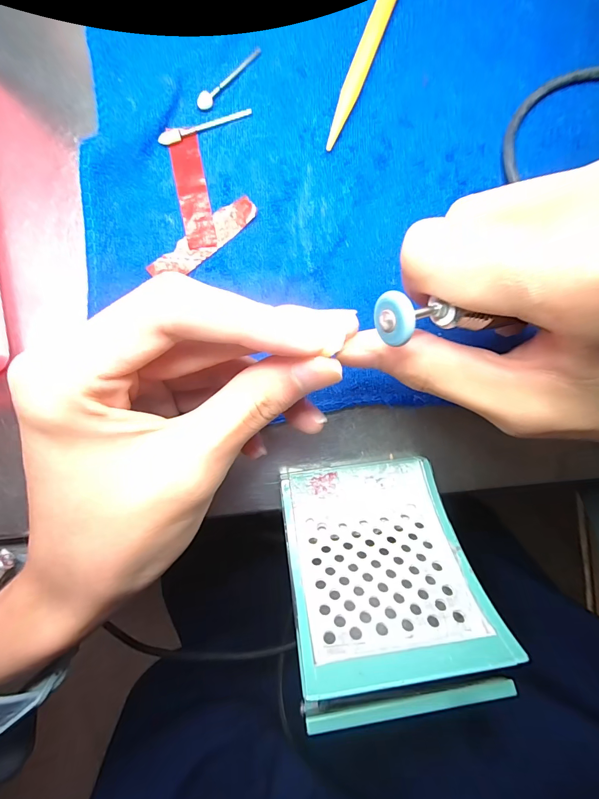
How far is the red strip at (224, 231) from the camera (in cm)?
18.0
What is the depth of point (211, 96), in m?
0.177
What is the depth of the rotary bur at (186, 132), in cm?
18.0
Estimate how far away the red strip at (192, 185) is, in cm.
17.8
